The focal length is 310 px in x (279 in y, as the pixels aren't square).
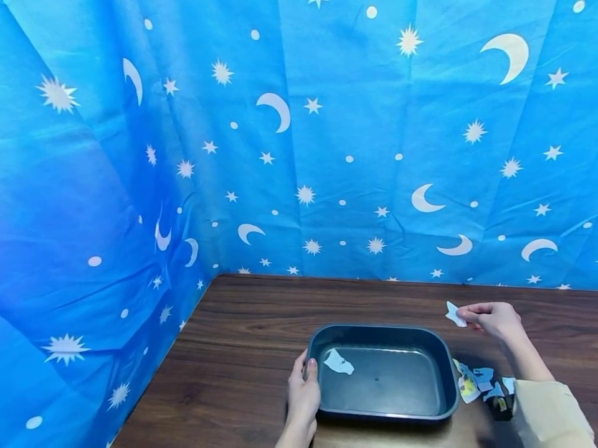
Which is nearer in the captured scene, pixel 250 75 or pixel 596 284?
pixel 250 75

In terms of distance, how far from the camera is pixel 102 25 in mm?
385

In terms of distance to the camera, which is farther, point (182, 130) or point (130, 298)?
point (182, 130)

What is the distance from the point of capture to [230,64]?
51.9cm

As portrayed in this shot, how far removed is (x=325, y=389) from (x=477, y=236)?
1.431ft

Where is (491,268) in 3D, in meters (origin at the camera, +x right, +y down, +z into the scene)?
(0.427, 0.110, 0.645)

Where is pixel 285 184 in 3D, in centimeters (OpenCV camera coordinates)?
(-2.5, -8.9, 62.8)

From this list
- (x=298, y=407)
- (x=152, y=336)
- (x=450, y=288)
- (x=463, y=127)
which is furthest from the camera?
(x=450, y=288)

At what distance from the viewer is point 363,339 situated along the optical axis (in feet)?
1.98

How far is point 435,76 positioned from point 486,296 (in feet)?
1.70

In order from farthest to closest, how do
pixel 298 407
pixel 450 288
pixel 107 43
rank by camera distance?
pixel 450 288 > pixel 298 407 > pixel 107 43

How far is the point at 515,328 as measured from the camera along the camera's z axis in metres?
0.40

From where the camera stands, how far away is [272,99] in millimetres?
534

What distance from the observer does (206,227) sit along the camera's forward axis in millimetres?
726

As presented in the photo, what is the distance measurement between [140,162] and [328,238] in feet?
1.30

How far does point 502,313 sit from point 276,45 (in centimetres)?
56.6

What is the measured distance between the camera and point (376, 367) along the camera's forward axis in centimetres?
55.7

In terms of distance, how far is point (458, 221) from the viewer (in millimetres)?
587

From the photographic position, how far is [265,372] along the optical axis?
588 mm

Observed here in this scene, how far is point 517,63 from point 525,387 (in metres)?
0.49

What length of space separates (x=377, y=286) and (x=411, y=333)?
18.9cm

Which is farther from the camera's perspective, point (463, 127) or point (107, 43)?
point (463, 127)

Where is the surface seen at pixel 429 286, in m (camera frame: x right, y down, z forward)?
(0.315, 0.168, 0.714)
